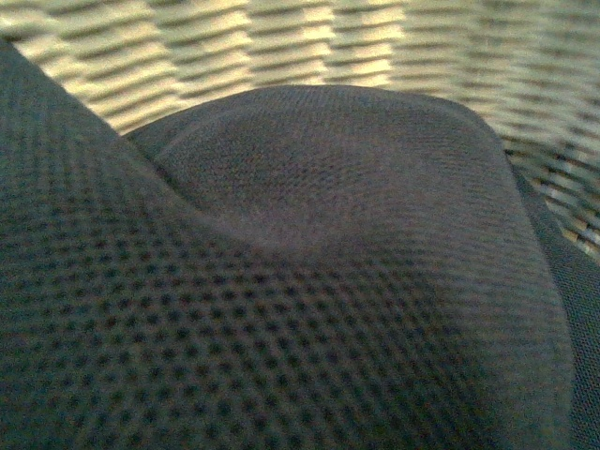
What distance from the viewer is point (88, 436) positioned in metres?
0.048

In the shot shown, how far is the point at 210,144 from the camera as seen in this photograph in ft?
0.248

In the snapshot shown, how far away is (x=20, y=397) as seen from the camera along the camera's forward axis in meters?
0.049

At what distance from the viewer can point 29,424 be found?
4.8 cm

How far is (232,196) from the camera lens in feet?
0.227

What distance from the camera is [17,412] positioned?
0.159ft

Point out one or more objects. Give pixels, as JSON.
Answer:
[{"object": "dark navy mesh clothes", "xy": [280, 280]}]

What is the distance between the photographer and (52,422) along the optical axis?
48mm

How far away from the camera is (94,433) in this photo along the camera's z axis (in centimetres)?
4.8
